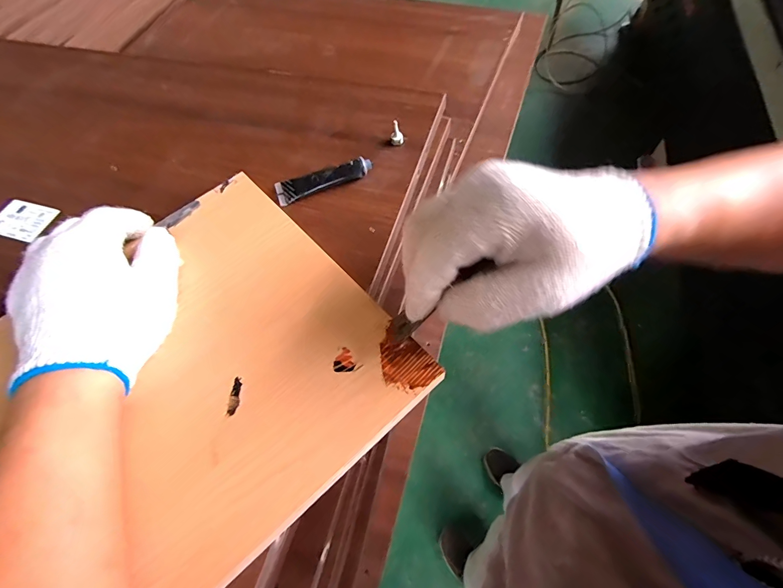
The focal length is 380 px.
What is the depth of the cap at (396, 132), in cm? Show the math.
Edges: (396, 119), (396, 146)
True size ~ 2.7 cm
Size in the image = 146 - 119 = 27 px
Distance from the camera = focal length * true size / size in the image = 380 * 2.7 / 27 = 38.0 cm
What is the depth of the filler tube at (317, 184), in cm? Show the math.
Edges: (276, 196), (372, 166)
True size ~ 9.5 cm
Size in the image = sqrt((372 - 276)**2 + (196 - 166)**2) = 101 px
Distance from the camera = focal length * true size / size in the image = 380 * 9.5 / 101 = 35.7 cm
